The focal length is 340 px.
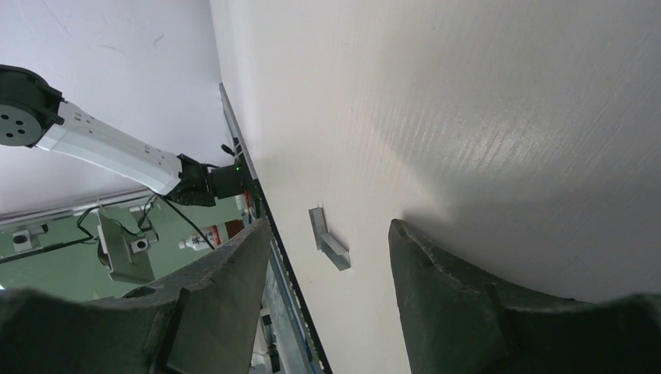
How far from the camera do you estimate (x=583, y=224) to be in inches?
2.85

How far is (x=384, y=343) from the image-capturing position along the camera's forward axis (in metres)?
0.198

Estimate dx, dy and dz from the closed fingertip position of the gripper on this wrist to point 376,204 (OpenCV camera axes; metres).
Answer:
(0.023, -0.009, 0.017)

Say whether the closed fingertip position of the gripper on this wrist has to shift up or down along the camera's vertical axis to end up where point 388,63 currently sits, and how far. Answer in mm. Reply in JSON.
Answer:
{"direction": "up", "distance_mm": 65}

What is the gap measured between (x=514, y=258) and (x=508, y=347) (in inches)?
1.81

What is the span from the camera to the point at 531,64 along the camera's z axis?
2.97 inches

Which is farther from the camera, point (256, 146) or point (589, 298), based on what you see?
point (256, 146)

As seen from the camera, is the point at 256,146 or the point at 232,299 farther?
the point at 256,146

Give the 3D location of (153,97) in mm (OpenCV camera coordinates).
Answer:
(-433, -216, 803)

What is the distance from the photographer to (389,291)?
0.175 m

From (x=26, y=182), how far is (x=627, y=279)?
1.103 meters

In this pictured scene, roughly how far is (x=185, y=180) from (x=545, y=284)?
2.047 ft

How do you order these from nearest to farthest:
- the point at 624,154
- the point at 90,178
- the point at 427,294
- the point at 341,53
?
the point at 624,154, the point at 427,294, the point at 341,53, the point at 90,178

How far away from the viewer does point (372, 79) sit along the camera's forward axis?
143mm

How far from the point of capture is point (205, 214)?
3.792ft

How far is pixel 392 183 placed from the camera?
0.483 feet

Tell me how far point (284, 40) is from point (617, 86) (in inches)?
8.84

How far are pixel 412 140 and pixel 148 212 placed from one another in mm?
1088

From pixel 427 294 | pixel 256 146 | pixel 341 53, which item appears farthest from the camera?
pixel 256 146

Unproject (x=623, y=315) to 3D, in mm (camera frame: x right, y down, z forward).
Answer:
(30, 13, 35)

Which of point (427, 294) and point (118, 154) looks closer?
point (427, 294)

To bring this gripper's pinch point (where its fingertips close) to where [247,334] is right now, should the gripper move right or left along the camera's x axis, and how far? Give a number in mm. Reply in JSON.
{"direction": "left", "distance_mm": 26}

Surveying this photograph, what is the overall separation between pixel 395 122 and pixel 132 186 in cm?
100.3

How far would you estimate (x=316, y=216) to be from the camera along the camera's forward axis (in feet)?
0.838

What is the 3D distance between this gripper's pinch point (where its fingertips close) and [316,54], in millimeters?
105

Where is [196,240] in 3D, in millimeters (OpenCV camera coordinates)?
(-492, 189, 1194)

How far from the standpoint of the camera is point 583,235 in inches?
2.88
